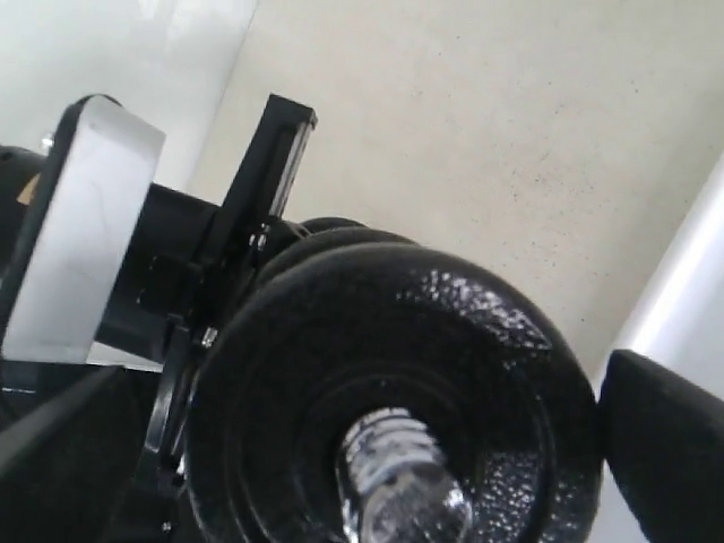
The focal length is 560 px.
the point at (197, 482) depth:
0.096 m.
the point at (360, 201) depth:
0.451 m.
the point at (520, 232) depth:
0.307 m.
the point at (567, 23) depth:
0.322 m.
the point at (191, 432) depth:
0.096 m.
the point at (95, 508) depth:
0.082 m.
